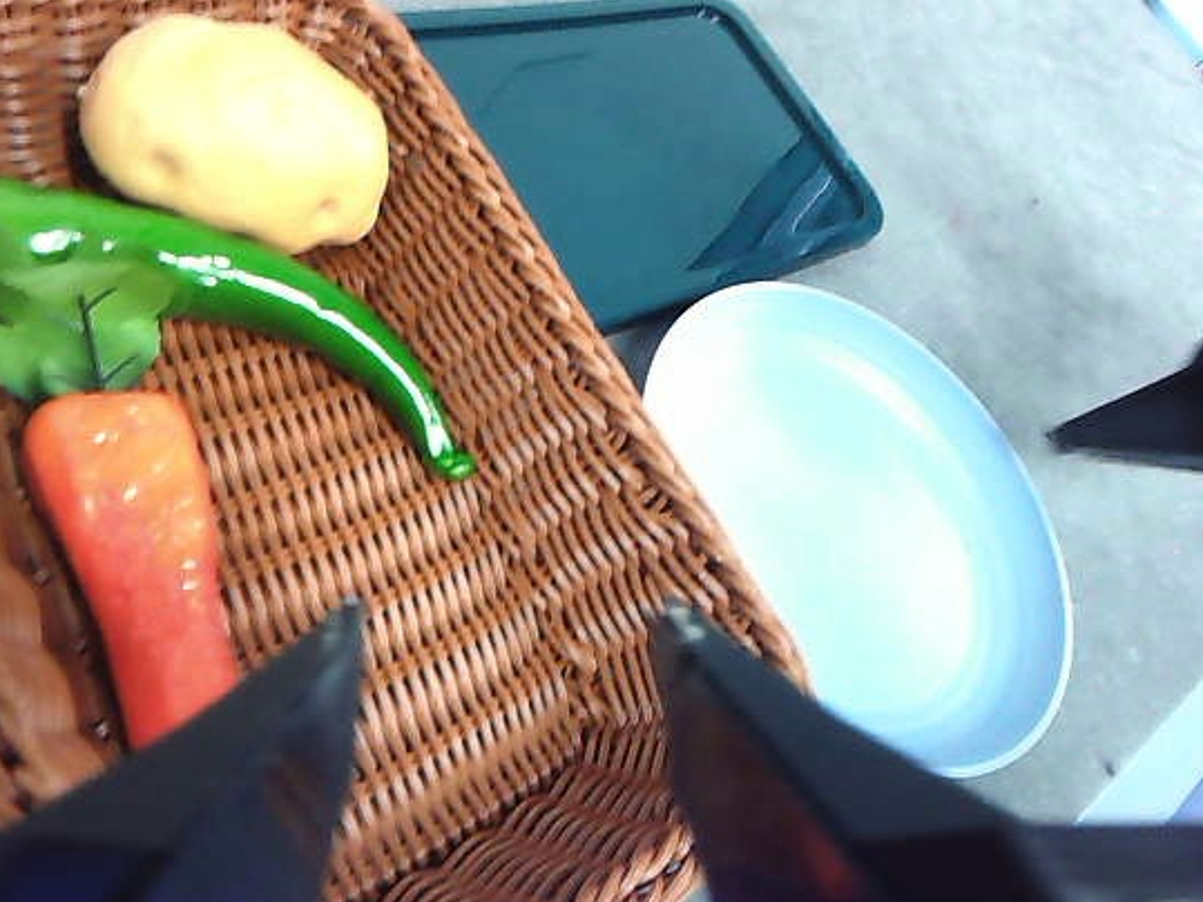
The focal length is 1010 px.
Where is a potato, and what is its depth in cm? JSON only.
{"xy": [233, 130], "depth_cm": 28.6}
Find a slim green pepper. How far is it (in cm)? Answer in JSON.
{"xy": [231, 293], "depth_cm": 29.7}
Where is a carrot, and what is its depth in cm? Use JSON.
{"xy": [135, 554], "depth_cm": 24.3}
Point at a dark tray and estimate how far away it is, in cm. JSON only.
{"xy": [641, 141], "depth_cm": 47.1}
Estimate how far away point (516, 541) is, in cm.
32.6
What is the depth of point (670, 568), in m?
0.30
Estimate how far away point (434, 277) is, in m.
0.34
